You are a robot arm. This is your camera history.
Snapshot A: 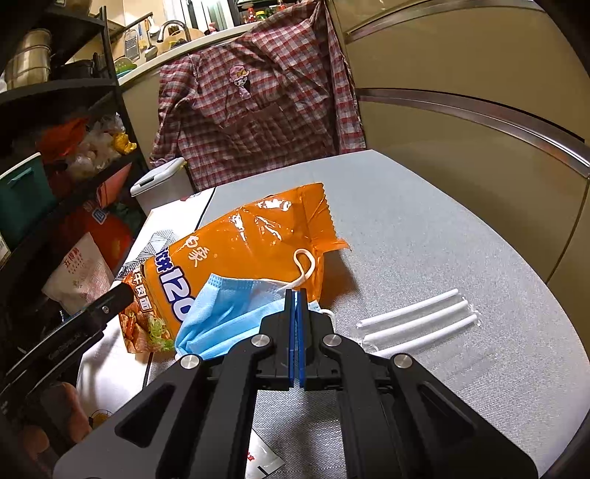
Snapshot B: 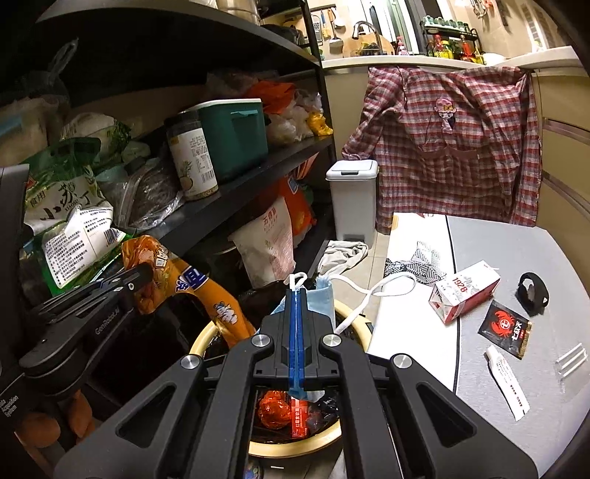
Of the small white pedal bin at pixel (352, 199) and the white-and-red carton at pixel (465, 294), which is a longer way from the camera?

The small white pedal bin

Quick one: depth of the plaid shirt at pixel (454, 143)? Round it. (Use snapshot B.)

0.69 meters

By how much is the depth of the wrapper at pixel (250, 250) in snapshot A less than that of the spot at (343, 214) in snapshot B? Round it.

0.73 meters

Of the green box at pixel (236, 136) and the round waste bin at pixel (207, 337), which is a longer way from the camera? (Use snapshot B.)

The green box

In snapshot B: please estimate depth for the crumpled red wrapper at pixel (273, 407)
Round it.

0.39 meters

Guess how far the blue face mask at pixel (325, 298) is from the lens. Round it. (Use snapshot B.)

0.14 meters

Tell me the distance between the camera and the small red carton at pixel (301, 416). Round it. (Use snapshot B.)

0.36 meters

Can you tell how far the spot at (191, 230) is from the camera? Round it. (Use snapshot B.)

0.30 meters

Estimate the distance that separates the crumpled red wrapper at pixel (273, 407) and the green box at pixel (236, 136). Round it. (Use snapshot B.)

0.57 meters

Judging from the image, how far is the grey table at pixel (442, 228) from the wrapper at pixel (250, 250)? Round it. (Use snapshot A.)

0.21 meters

